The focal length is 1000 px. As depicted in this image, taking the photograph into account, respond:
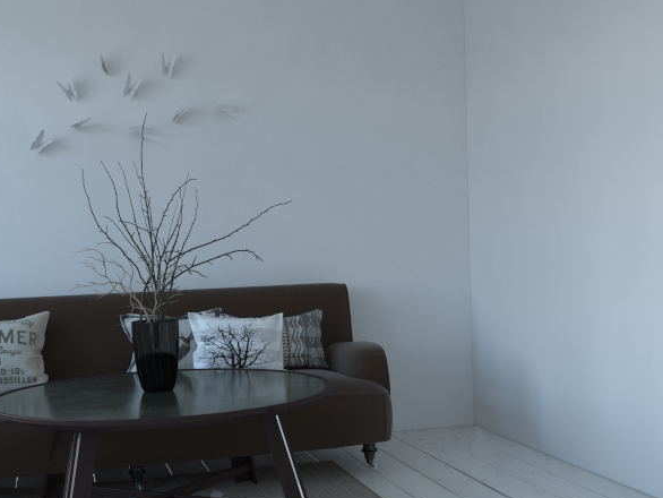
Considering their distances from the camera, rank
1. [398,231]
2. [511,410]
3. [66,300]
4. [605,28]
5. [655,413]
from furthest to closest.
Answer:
[398,231] > [511,410] > [66,300] > [605,28] > [655,413]

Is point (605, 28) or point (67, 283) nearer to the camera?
point (605, 28)

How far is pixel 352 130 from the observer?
5.36 meters

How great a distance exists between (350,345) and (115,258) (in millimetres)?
1274

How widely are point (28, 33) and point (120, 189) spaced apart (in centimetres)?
86

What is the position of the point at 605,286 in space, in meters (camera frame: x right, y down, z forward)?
(1.14, 0.16, 4.21)

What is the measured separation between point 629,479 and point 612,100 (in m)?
1.54

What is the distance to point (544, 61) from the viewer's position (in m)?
4.68

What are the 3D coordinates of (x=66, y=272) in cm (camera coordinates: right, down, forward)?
(-132, 12, 495)

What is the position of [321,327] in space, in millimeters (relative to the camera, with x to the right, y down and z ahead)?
(-49, 395, 5019)

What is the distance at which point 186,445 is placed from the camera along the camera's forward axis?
4126 mm

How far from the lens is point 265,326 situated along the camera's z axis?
184 inches

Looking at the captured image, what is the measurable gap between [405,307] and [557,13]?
5.66 feet

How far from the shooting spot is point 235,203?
519cm

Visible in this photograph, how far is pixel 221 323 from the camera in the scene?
182 inches

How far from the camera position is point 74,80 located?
4.97 meters

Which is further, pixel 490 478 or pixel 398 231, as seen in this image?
pixel 398 231

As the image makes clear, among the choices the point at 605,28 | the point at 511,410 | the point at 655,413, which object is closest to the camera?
the point at 655,413

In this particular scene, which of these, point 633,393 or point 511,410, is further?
point 511,410

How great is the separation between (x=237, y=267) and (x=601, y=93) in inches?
79.1

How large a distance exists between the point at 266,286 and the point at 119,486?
1252 millimetres

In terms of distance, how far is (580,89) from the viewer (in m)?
4.37

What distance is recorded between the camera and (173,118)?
5.08 metres
